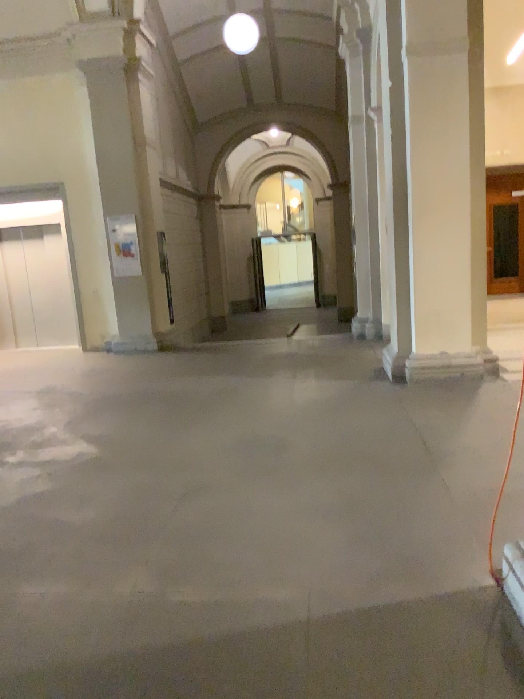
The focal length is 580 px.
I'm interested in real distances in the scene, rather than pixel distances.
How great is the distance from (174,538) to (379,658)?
4.30 feet

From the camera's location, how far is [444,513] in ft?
10.1

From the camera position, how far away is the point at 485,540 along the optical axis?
2.52 metres

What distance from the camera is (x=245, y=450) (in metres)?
4.28

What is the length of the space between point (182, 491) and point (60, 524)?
738 millimetres

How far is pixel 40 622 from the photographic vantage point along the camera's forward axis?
241cm

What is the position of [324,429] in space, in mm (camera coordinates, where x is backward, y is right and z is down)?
(-4625, 510, 693)

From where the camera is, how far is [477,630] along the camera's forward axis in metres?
2.15

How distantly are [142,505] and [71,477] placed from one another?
2.53 ft

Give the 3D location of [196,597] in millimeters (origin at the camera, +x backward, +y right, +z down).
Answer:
(-2500, -277, 1105)

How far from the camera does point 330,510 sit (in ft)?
10.5

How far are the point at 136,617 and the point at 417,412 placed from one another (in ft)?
10.1

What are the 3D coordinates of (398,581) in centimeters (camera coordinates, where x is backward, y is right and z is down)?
(-250, 59, 104)

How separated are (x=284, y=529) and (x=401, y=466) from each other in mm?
1067

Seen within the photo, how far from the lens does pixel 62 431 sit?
16.3 ft

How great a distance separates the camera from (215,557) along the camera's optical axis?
2.81m

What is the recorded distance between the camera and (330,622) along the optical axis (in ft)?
7.44
